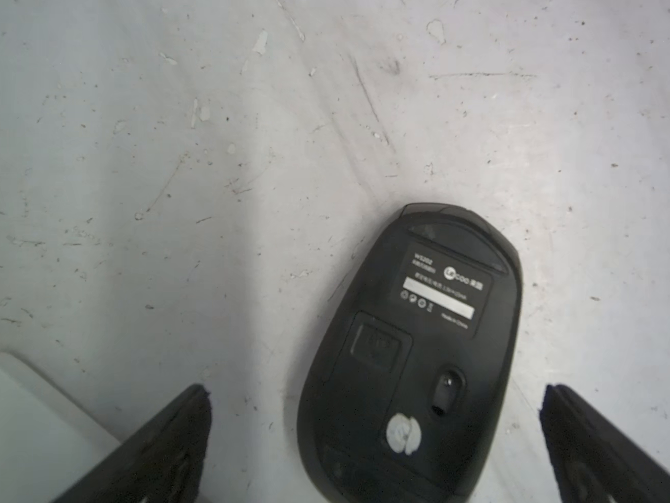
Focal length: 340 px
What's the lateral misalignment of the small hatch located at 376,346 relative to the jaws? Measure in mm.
left 2 mm
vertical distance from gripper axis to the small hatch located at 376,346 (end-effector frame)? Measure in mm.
up 2 mm
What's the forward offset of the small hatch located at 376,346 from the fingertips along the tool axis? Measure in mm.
18 mm
